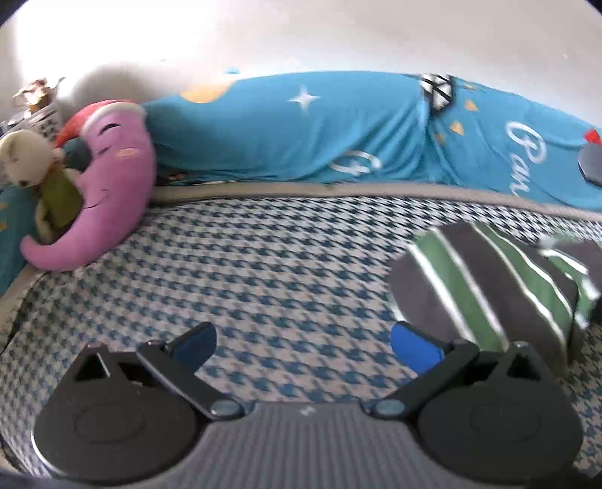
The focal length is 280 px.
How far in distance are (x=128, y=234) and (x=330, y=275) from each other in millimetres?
307

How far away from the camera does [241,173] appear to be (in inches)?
17.65

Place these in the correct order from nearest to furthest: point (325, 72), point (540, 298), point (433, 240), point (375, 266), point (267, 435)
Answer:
point (267, 435)
point (540, 298)
point (433, 240)
point (375, 266)
point (325, 72)

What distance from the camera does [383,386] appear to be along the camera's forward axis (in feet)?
0.70

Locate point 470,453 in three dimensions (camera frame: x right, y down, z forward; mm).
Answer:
(32, 39, 38)

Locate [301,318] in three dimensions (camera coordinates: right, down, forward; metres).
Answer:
(-0.005, 0.058, 0.270)

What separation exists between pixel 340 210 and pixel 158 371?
33.9cm

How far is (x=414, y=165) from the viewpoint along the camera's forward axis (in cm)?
37.7

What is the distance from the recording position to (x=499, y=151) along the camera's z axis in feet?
1.11

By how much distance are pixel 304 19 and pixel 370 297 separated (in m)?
0.43

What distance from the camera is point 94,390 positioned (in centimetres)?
5.3

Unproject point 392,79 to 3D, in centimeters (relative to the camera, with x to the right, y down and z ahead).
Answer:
(12.5, -26.2, 33.6)

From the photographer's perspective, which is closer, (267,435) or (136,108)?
(267,435)

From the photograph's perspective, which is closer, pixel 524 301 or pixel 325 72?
pixel 524 301

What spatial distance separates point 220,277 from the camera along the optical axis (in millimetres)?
316

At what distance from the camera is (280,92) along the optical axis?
37.8 cm

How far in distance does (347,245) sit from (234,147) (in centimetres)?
25.9

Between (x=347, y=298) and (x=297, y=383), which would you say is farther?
(x=347, y=298)

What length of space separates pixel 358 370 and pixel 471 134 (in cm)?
36.6

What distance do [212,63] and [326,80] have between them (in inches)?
8.21

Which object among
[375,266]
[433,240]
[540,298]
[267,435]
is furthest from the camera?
[375,266]

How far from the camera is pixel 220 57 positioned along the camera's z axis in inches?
14.63

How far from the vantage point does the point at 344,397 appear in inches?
8.31
